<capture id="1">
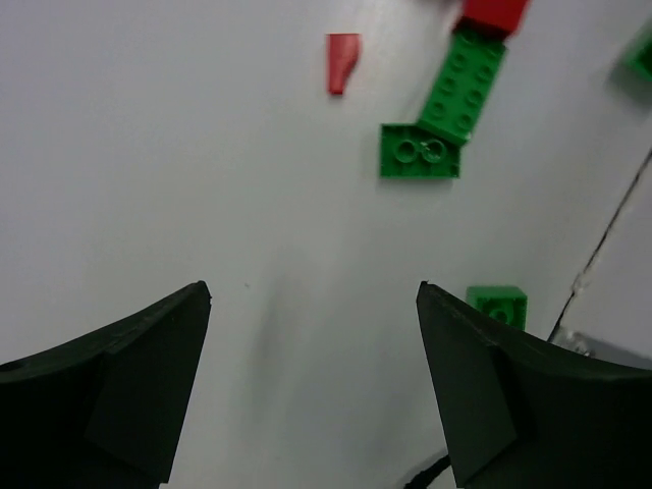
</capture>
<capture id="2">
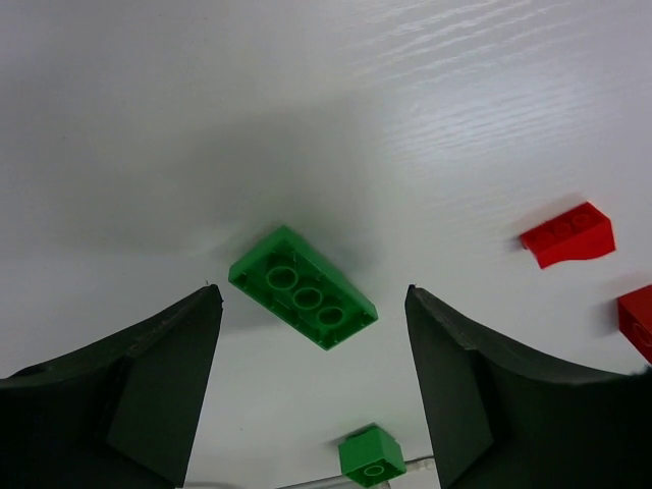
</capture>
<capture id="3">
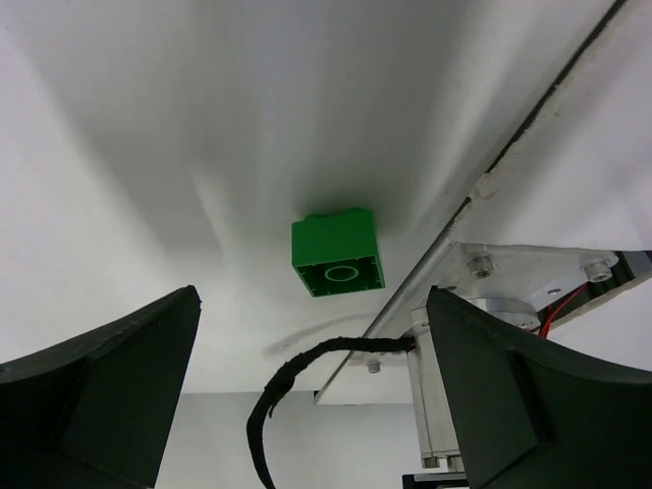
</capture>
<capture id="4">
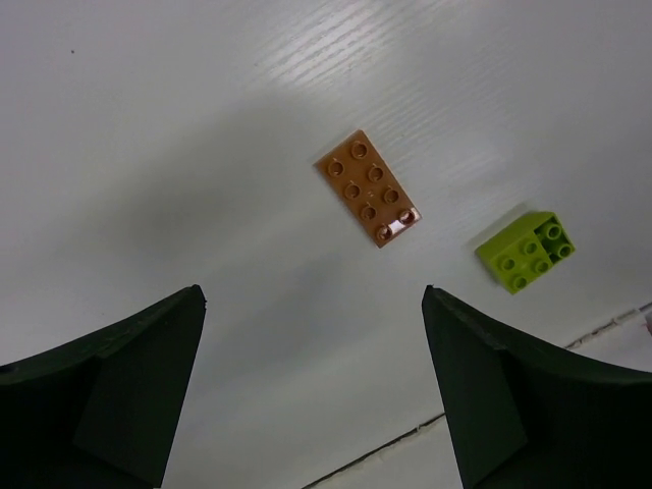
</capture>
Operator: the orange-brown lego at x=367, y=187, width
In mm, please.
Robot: 32
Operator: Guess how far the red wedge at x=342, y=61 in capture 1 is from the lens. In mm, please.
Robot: 232
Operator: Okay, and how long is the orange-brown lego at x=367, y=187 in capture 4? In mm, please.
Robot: 63
